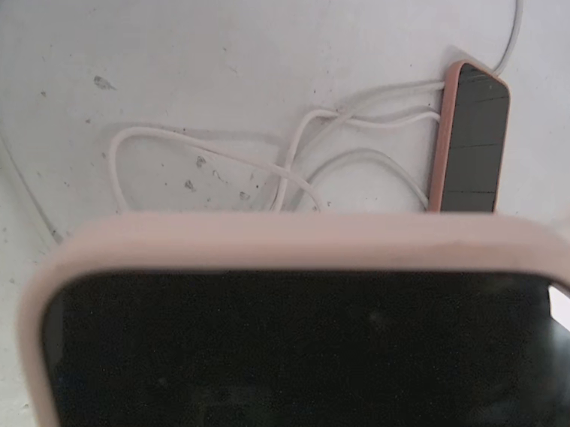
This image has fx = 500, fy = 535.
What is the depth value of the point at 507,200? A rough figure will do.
45 centimetres.
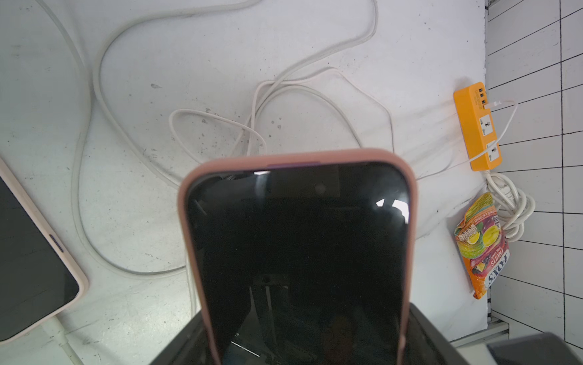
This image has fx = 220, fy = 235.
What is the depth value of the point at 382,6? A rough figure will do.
37 centimetres.
